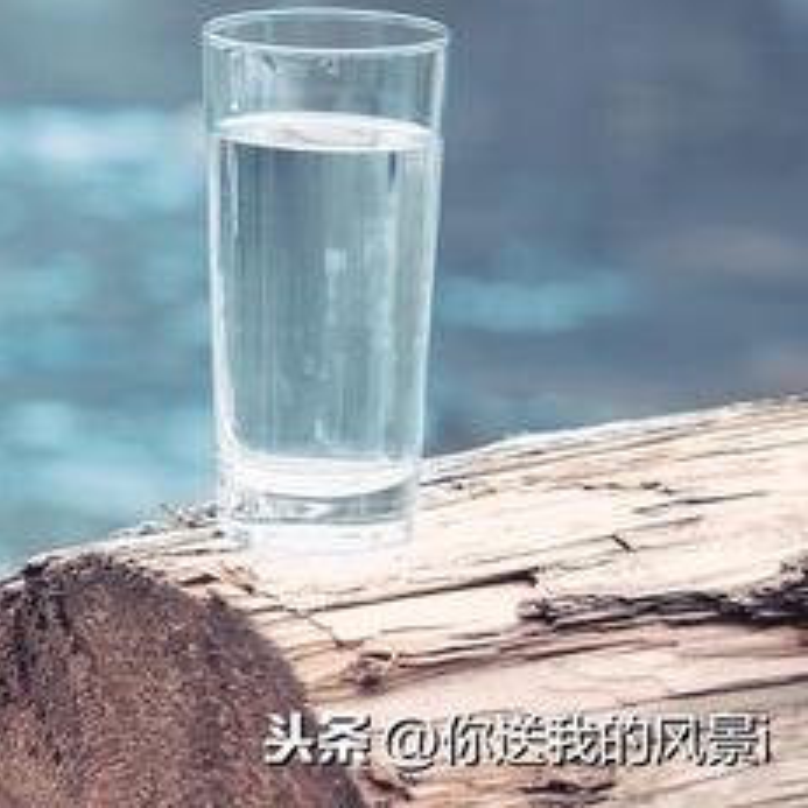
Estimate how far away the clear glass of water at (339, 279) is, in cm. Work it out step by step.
Edge pixels: (325, 6), (325, 551)
True size: about 14.4 cm
Size in pixels = 551 - 6 = 545 px
Focal length: about 12740 px
Distance = focal length * true size / size in pixels = 12740 * 14.4 / 545 = 336.6 cm
